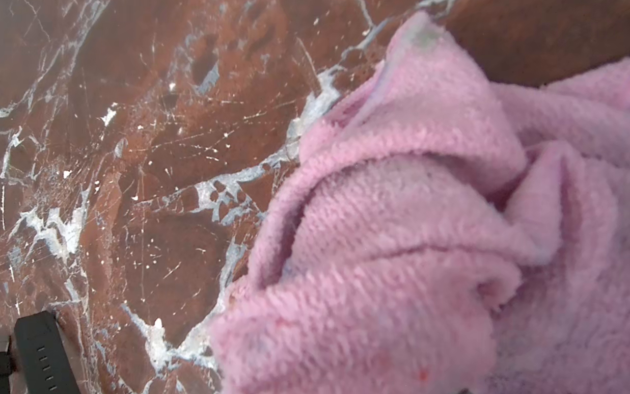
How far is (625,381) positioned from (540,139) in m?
0.07

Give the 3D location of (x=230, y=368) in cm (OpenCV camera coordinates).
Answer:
(-1.9, 3.6, 7.6)

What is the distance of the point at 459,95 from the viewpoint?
0.10 metres

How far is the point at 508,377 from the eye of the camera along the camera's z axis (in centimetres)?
11.3

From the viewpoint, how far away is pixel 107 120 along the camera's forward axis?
0.20 m

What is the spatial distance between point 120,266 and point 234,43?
0.13 m

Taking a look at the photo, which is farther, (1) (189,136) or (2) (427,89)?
(1) (189,136)

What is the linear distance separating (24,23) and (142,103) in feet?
0.51

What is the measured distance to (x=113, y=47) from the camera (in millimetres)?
200

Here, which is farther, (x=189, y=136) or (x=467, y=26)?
(x=189, y=136)

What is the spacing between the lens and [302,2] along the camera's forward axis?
15.7 centimetres

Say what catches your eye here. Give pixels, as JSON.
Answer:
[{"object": "pink cloth", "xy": [454, 236]}]

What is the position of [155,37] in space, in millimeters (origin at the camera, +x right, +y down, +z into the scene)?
(-93, -86, 188)

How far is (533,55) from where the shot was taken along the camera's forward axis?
0.12 m

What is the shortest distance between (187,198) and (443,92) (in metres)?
0.13

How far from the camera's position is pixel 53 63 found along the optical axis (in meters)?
0.22

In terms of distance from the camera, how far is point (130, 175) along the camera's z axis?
0.612 ft

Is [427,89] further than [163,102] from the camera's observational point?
No
